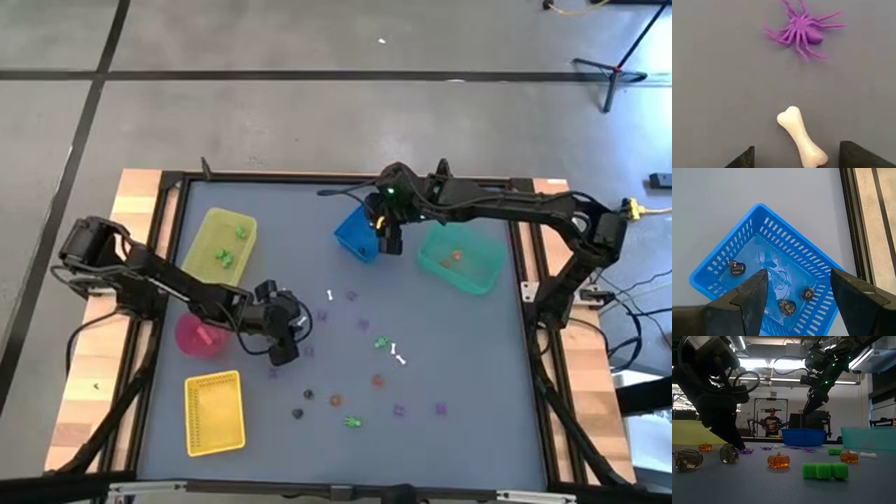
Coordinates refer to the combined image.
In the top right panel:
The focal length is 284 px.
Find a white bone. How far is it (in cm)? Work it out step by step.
Pixel: (801, 138)
Endpoints: (785, 109), (818, 166)
Size in pixels = √((818 − 785)² + (166 − 109)²) = 66 px
True size ≈ 2.5 cm
Distance = focal length × true size ÷ size in pixels = 284 × 2.5 ÷ 66 = 10.8 cm
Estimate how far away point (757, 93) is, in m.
0.116
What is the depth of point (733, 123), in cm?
11.2
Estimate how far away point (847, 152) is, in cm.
9.4
